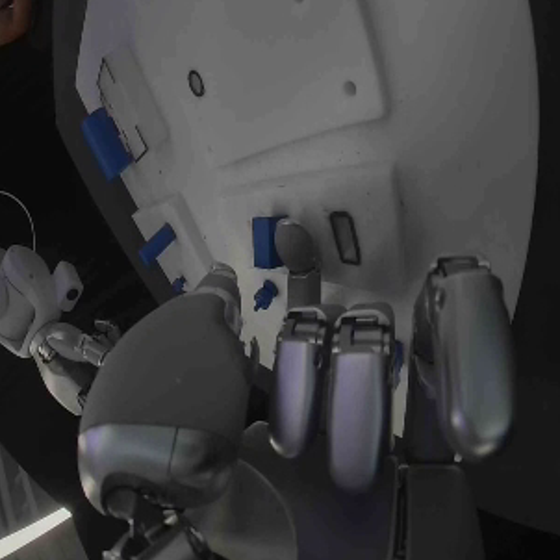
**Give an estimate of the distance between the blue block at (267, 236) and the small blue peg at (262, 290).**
0.076 m

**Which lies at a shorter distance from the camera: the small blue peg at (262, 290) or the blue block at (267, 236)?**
the blue block

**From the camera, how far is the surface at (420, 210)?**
0.092 m

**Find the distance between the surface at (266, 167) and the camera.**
0.131 m

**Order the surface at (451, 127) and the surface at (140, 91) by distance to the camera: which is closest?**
the surface at (451, 127)

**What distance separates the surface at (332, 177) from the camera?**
0.101 m

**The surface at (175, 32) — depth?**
0.098 m

